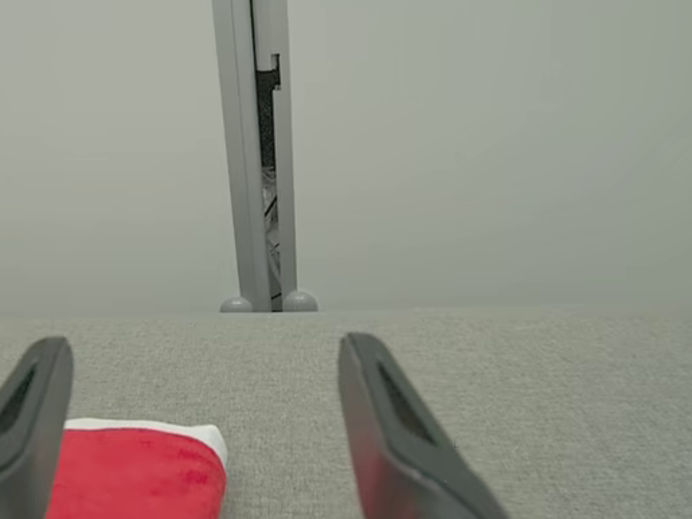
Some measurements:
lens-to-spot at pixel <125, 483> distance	23.1 cm
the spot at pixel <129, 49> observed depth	62.6 cm
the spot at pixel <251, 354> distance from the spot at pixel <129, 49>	38.3 cm
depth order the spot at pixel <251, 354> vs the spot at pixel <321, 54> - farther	the spot at pixel <321, 54>
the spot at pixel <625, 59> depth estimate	66.8 cm
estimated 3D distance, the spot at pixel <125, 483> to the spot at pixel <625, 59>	60.6 cm
